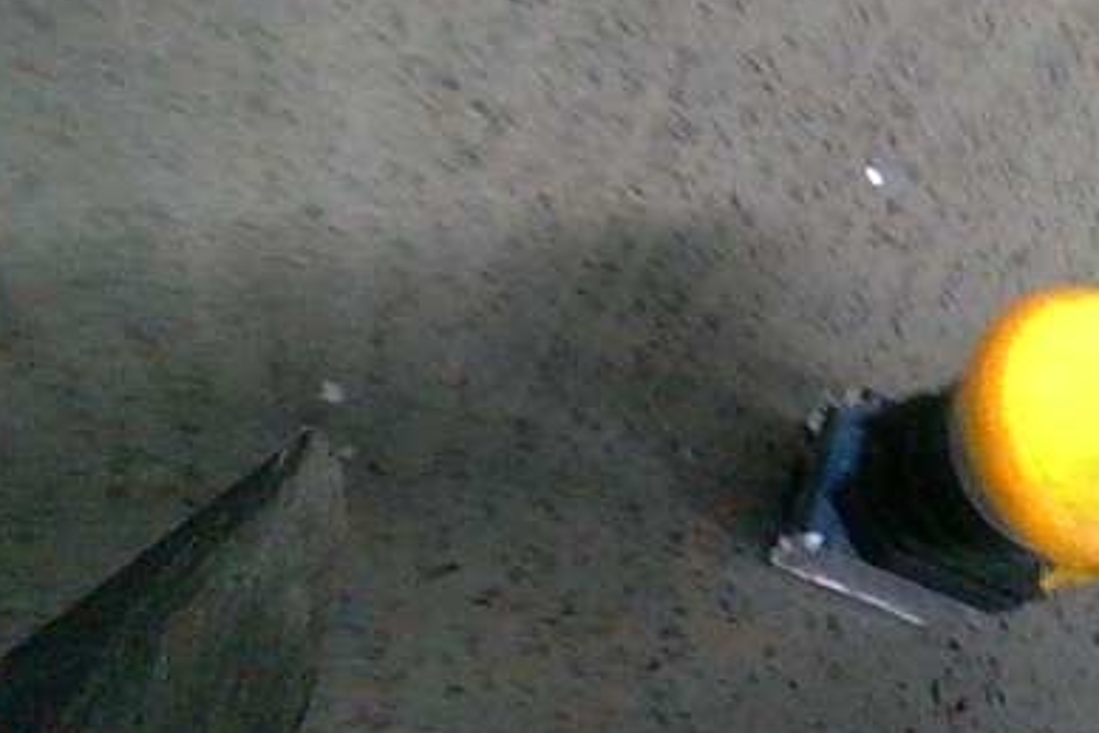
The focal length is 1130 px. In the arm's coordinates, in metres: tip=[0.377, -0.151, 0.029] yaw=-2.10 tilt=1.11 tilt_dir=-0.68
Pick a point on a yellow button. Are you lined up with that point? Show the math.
Yellow button: pixel (1097, 445)
Where the gripper would land, going straight down: (560, 681)
Error right in the picture: about 0.049 m
Error up in the picture: about 0.017 m
Picture right, in the arm's axes = (cos(yaw), sin(yaw)) = (cos(-2.10), sin(-2.10)) = (-0.505, -0.863)
Picture up, in the arm's axes = (-sin(yaw), cos(yaw)) = (0.863, -0.505)
Move = error right * picture right + error up * picture up = 0.049 * (-0.505, -0.863) + 0.017 * (0.863, -0.505) = (-0.010, -0.051) m
Target = tip + move = (0.377, -0.151) + (-0.010, -0.051) = (0.367, -0.202) m
Length of the move = sqrt((-0.010)^2 + (-0.051)^2) = 0.052 m
Lined up (within 0.02 m)? 0.052 >= 0.02, so no
